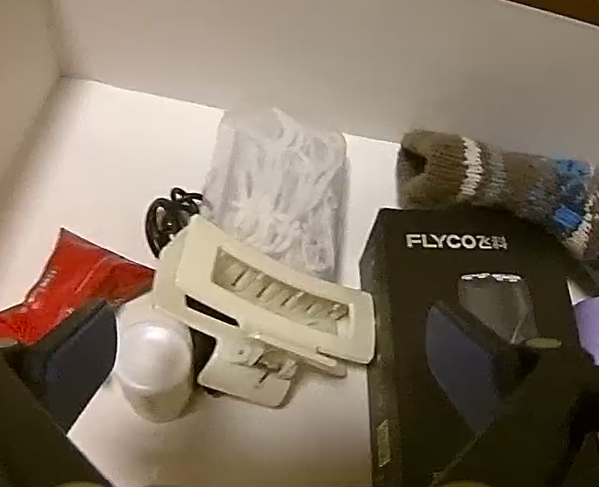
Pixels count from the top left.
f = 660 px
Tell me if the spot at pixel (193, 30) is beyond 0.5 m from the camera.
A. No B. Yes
A. No
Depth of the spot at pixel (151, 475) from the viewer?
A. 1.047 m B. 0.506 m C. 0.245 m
C. 0.245 m
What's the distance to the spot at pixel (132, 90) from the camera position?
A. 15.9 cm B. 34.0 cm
B. 34.0 cm
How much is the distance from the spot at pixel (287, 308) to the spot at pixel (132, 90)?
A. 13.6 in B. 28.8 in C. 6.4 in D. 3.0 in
C. 6.4 in
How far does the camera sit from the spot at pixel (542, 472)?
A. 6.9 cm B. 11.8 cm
A. 6.9 cm
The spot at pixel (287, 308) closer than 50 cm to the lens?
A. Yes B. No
A. Yes
